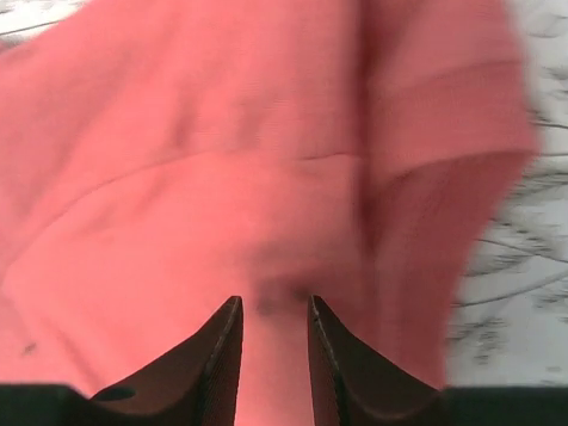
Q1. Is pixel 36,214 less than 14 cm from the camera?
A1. No.

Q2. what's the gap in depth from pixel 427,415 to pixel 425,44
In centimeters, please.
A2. 9.3

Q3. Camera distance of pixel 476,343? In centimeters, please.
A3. 14.3

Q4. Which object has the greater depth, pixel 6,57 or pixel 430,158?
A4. pixel 6,57

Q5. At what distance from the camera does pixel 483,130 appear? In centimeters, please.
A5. 12.9

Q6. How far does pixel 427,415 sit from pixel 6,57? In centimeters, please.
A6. 23.7

